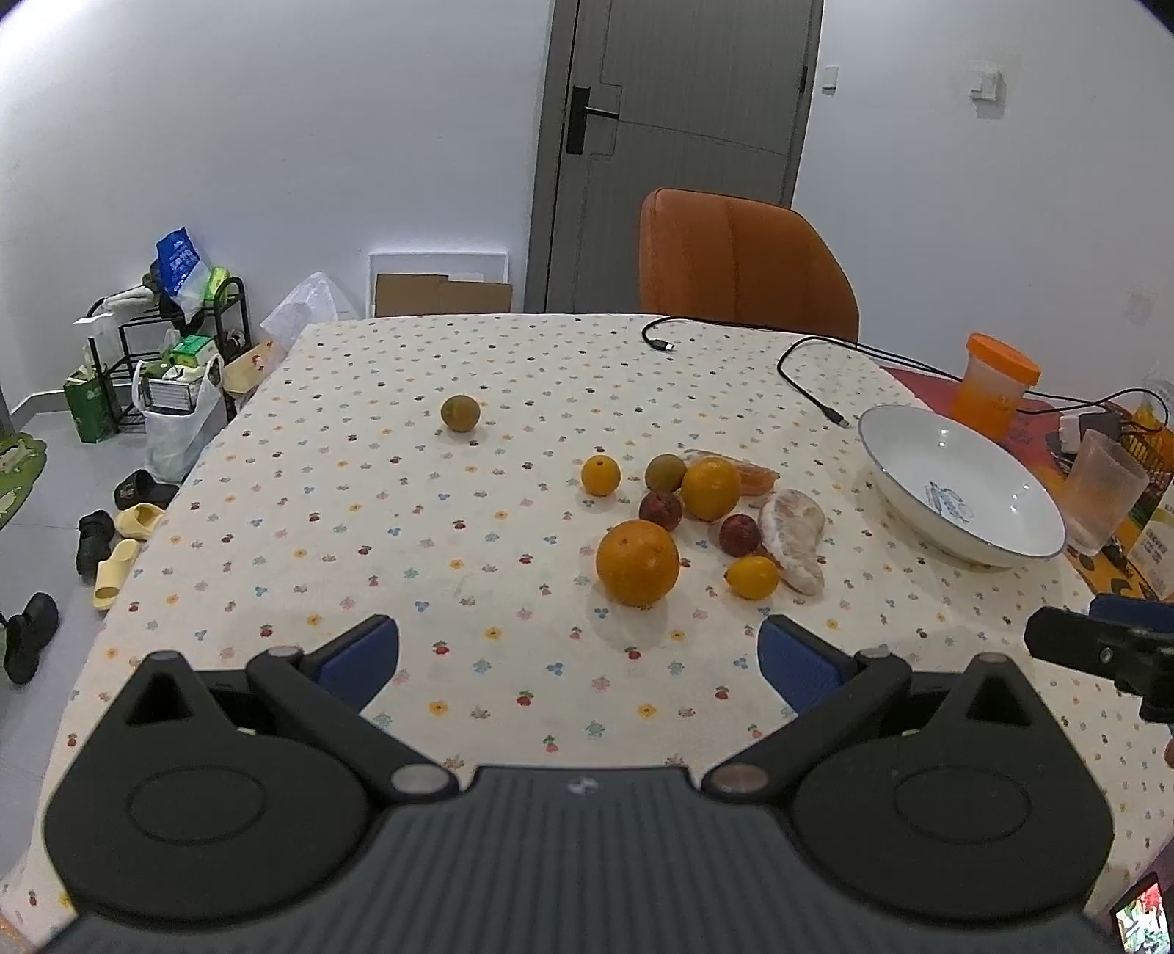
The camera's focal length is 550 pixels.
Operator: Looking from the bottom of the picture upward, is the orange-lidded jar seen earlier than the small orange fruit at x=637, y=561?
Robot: No.
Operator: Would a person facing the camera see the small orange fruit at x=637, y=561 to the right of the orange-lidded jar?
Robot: Yes.
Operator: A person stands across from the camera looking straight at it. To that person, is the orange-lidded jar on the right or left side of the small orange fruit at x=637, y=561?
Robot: Left.
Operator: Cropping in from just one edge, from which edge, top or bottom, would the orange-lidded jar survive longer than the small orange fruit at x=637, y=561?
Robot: Bottom.
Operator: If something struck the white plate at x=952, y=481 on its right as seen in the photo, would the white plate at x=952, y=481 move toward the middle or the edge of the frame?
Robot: The middle.
